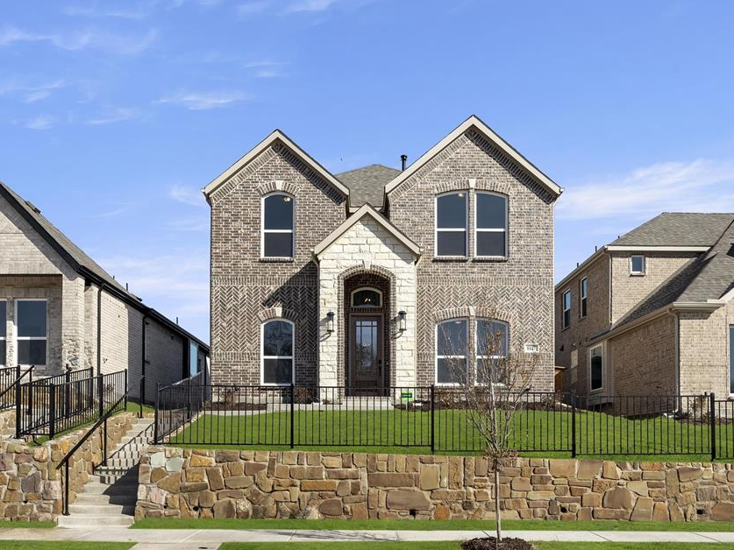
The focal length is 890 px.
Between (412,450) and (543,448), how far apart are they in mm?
2565

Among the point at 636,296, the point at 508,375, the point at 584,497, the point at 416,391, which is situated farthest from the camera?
the point at 636,296

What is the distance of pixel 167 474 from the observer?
16135 millimetres

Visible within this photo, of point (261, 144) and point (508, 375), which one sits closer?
point (508, 375)

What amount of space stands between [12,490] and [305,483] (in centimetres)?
510

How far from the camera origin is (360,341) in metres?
26.0

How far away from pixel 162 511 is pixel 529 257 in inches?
539

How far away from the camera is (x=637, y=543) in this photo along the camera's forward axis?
44.1ft

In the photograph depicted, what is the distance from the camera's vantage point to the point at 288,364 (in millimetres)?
25661

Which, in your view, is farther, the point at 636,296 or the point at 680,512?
the point at 636,296

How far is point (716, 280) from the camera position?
83.5 feet

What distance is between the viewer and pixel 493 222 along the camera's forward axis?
2593cm

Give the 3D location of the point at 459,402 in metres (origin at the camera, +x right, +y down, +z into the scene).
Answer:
(2.33, 3.20, 22.37)

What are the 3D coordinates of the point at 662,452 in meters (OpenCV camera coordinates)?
(5.74, 3.45, 17.32)

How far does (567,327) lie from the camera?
123 feet

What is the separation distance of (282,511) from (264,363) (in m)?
9.75

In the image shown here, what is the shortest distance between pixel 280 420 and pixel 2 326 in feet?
34.5

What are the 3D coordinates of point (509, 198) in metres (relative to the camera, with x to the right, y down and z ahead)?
(4.14, -2.22, 25.87)

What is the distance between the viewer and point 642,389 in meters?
27.6

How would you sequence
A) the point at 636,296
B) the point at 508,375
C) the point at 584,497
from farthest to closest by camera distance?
the point at 636,296 → the point at 584,497 → the point at 508,375

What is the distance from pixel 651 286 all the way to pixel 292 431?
59.5 ft

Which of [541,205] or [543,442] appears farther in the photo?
[541,205]

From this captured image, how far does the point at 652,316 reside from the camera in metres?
26.2
